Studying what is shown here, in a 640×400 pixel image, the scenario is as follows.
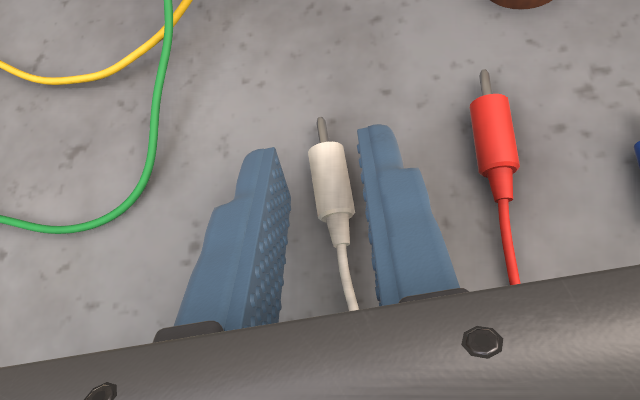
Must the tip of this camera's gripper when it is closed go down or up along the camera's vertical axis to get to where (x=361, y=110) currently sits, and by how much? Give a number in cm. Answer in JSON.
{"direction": "up", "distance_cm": 2.3}

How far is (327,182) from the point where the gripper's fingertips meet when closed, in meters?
0.012

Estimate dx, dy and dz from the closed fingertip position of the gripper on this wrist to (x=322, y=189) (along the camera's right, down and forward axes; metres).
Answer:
(0.000, 0.008, 0.010)

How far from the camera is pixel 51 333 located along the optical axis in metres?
0.177

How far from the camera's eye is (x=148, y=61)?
21.2cm

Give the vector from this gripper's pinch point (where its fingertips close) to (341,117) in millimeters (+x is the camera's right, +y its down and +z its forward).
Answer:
(7, -21, 32)

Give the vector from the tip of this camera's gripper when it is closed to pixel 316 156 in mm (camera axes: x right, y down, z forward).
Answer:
(-2, -4, 15)

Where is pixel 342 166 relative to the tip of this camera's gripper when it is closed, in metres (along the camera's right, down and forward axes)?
(0.007, 0.000, 0.014)

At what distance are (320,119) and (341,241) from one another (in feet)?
0.156

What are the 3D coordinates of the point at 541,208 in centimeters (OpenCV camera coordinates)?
(7.4, 0.3, 15.9)

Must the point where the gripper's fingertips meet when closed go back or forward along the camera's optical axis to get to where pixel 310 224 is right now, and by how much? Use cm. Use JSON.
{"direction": "forward", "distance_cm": 2.0}

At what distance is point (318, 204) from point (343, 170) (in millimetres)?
15

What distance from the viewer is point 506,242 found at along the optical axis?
0.152 meters

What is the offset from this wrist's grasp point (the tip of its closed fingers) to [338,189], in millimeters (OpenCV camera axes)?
(5, 8, 9)

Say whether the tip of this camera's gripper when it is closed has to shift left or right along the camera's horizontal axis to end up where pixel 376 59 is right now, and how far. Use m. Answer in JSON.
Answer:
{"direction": "right", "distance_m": 0.022}

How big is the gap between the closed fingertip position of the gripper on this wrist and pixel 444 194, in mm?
46

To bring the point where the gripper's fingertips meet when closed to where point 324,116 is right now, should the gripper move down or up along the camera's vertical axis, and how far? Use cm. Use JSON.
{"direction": "up", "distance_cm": 2.1}

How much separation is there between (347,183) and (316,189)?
11 millimetres

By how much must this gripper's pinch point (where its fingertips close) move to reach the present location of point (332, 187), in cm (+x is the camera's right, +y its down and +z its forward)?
(0.3, 0.7, 0.9)

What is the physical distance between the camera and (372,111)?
0.183 meters
